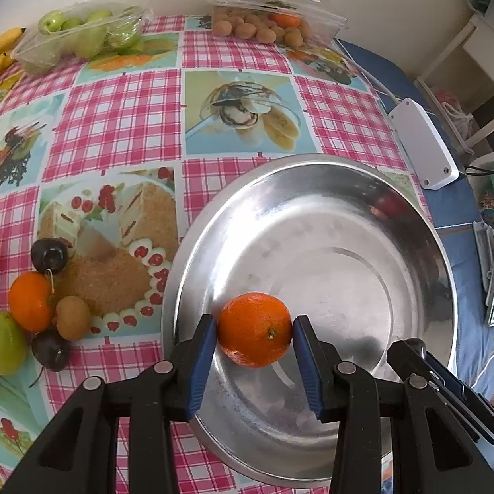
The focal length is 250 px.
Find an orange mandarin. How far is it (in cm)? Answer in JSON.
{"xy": [255, 329], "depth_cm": 11.3}
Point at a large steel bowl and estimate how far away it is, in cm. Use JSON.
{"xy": [399, 199], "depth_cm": 17.5}
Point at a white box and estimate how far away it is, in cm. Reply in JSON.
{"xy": [424, 143], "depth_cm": 21.5}
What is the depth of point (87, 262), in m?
0.14
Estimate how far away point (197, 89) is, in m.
0.19
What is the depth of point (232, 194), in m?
0.14
